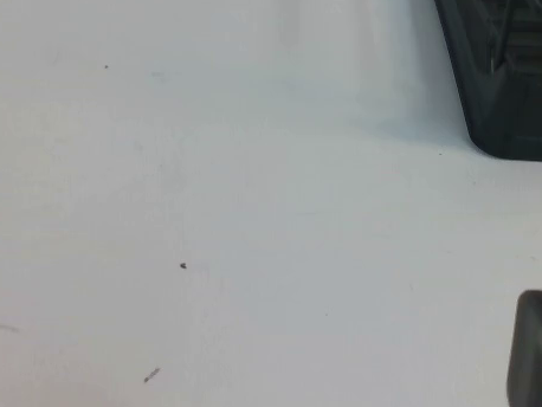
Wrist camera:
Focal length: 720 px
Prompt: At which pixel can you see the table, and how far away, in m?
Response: (163,195), 0.35 m

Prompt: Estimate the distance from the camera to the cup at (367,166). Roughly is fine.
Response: I can't spot any cup.

